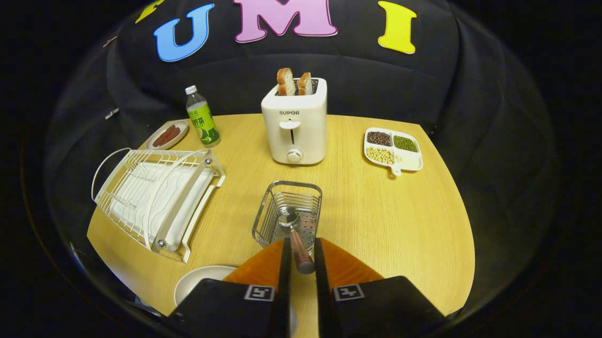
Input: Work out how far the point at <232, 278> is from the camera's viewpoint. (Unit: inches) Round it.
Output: About 3in
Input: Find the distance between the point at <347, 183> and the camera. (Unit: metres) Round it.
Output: About 0.33m
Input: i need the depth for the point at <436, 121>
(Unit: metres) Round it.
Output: About 0.63m
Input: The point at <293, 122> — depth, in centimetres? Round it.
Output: About 29cm
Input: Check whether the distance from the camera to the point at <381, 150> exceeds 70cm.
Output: No
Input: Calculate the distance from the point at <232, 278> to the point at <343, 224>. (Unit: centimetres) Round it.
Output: About 23cm
